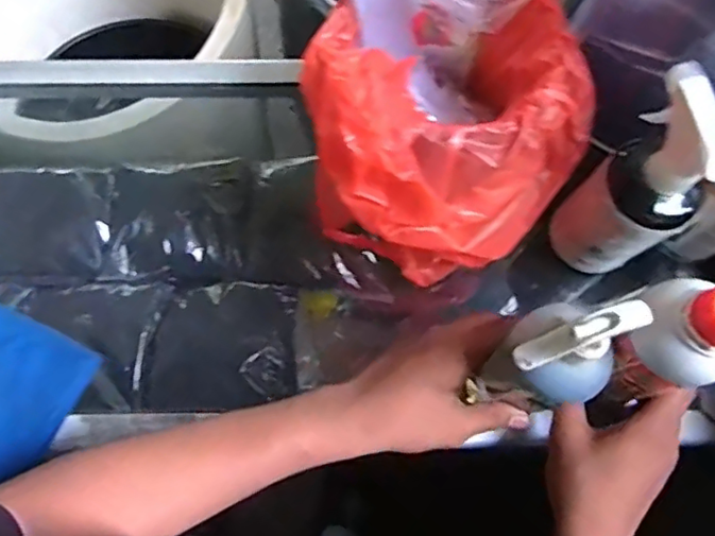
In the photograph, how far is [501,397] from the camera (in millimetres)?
466

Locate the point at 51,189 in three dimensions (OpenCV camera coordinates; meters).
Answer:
(-0.376, -0.097, 0.758)

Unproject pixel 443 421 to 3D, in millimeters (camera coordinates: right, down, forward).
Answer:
(60, 109, 451)

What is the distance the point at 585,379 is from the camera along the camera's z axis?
1.306 ft

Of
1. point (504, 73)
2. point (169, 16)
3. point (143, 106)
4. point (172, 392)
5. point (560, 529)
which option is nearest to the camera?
point (560, 529)

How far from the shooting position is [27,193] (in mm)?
756

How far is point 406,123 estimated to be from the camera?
0.432 meters

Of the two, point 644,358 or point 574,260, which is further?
point 574,260

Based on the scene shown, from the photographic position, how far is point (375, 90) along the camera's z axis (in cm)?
42.8

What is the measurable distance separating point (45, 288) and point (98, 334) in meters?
0.089

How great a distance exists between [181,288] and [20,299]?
18.8cm

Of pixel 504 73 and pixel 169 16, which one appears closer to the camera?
pixel 504 73

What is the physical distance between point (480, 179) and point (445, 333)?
114 millimetres

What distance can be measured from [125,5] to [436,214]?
1044mm

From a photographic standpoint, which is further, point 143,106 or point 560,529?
point 143,106

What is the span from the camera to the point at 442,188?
0.454 metres

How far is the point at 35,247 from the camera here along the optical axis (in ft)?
2.447

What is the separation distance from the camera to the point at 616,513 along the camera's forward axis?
17.14 inches

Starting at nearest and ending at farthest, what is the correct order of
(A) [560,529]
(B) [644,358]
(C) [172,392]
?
(B) [644,358], (A) [560,529], (C) [172,392]

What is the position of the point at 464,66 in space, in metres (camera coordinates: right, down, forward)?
(0.096, -0.182, 0.572)

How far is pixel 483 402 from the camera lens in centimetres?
47.3

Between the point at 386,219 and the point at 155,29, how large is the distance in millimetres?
1060

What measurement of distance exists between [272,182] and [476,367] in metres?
0.437
